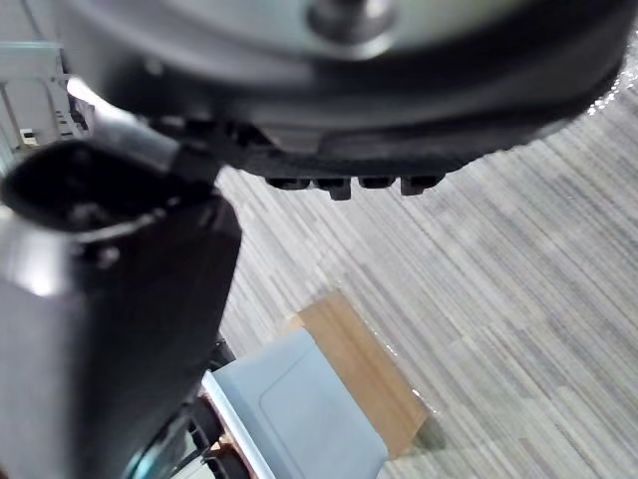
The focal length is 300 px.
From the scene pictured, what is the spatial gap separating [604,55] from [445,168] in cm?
3.0

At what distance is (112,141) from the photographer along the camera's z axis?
5.0cm

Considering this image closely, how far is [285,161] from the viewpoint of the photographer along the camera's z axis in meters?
0.064

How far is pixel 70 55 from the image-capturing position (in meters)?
0.044

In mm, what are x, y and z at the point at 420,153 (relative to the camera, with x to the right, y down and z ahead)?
(19, -19, 60)

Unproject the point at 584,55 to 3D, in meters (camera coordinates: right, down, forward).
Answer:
(0.039, -0.029, 0.044)

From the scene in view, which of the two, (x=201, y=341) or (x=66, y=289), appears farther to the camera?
(x=201, y=341)

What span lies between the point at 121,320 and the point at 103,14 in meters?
0.045

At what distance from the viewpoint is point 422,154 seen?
61mm

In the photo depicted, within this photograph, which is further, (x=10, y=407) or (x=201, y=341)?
(x=201, y=341)

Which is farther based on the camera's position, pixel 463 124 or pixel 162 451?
pixel 162 451

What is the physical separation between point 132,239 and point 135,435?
4.4cm

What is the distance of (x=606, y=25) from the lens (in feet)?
0.136

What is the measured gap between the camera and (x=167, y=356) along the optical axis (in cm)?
6.0

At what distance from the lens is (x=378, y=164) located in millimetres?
64

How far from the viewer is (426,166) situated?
6.6 cm

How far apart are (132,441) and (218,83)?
0.232ft

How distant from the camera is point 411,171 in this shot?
0.068 meters

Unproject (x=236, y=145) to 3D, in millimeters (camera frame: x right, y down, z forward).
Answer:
(-17, -19, 55)

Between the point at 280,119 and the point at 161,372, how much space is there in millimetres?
54

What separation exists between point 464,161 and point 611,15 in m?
0.029
